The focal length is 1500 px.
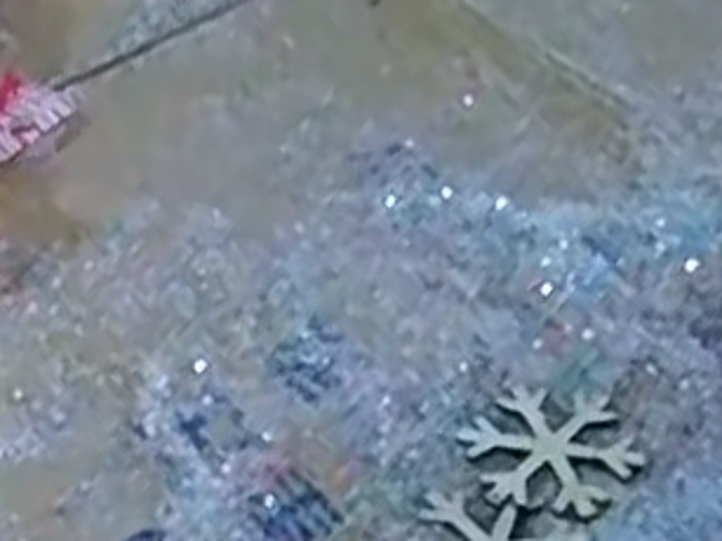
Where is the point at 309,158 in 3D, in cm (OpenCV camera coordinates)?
(-2.0, -4.4, 59.2)

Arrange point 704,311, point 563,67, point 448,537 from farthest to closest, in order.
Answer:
point 563,67
point 704,311
point 448,537

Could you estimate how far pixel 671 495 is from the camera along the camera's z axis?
469 millimetres

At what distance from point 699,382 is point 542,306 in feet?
0.20

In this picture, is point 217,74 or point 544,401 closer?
point 544,401

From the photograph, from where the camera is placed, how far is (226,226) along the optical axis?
0.57 meters

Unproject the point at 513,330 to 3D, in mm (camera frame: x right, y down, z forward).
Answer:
(53, 21, 526)

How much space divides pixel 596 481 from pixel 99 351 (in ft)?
0.58

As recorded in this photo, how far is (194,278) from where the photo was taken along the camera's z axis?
0.55 m

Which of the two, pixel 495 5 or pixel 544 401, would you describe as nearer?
pixel 544 401

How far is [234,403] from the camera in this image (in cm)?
50.6

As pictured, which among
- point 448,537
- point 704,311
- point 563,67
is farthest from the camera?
point 563,67

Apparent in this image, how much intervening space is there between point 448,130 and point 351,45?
69 millimetres

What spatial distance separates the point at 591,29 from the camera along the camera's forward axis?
0.64m

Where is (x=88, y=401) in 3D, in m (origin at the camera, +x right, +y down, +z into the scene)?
(-0.093, 0.044, 0.506)

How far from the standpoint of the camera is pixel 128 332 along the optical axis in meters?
0.53

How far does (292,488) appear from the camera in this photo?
48.1cm

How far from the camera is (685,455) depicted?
1.574 feet

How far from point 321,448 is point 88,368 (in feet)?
0.29

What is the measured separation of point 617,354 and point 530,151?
0.356ft

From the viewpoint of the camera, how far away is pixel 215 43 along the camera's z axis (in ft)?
2.10

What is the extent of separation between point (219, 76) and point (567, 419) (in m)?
0.23
